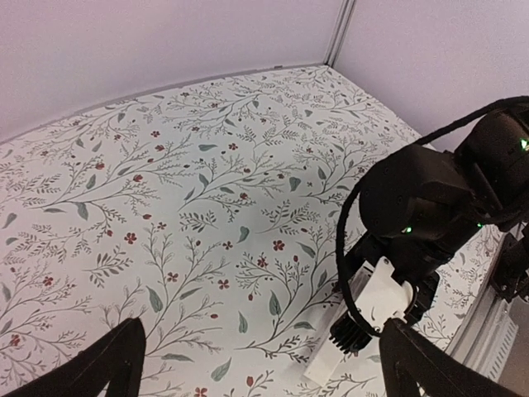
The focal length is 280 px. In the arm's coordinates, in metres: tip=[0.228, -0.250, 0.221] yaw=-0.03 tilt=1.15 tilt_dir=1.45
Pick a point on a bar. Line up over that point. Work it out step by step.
Bar: at (329, 357)
Where the gripper would land: (221, 375)
Offset right in the image: about 0.112 m
Offset up in the image: about 0.018 m
Image right, in the arm's axes = (cos(yaw), sin(yaw)) = (cos(-0.03), sin(-0.03)) = (1.000, -0.030)
Image up, in the arm's axes = (-sin(yaw), cos(yaw)) = (0.030, 1.000)
Move = offset right * image right + offset up * image up = 0.112 * (1.000, -0.030) + 0.018 * (0.030, 1.000) = (0.113, 0.015) m
Target = tip + move = (0.228, -0.250) + (0.113, 0.015) = (0.341, -0.235) m
Distance to move = sqrt(0.113^2 + 0.015^2) = 0.114 m
Lined up to begin with (within 0.02 m)? 0.114 >= 0.02, so no
